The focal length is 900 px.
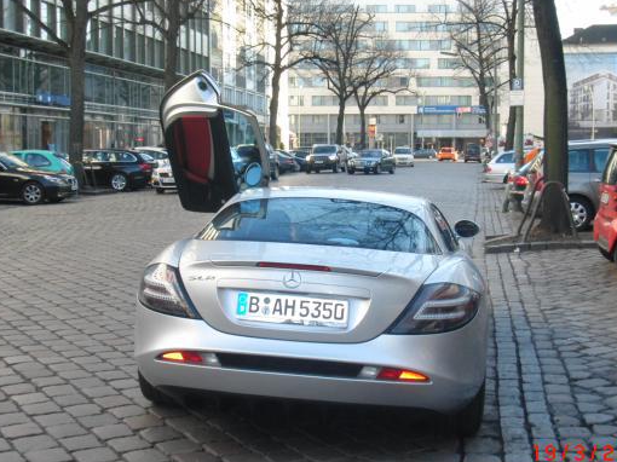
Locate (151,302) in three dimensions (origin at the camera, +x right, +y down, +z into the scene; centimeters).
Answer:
(-81, 37, 468)

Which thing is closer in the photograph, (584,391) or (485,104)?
(584,391)

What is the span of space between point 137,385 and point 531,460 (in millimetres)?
2533

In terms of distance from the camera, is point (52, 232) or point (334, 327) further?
point (52, 232)

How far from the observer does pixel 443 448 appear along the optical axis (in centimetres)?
466

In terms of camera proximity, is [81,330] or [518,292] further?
[518,292]

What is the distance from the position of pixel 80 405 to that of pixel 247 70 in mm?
76027

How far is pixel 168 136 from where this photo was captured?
935 cm

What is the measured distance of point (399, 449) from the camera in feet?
15.2

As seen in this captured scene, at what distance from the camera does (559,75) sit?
14.1 m

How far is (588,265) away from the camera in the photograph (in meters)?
11.5

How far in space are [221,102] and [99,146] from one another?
40.6 m

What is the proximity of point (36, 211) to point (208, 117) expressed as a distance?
46.3 ft

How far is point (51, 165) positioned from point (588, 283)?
19.8 metres

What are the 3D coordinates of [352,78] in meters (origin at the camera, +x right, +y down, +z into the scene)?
(3.76, -13.03, 76.20)

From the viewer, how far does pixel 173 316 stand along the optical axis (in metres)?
4.52

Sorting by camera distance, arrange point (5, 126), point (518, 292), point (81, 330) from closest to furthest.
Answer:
point (81, 330), point (518, 292), point (5, 126)

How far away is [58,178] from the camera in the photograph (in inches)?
996

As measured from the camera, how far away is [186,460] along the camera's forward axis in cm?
439

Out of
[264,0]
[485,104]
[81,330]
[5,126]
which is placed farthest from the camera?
[485,104]

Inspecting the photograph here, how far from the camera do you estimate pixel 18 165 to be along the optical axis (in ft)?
83.0

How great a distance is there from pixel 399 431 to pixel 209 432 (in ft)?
3.39

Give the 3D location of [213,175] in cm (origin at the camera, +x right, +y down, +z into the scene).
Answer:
(-103, -60, 975)
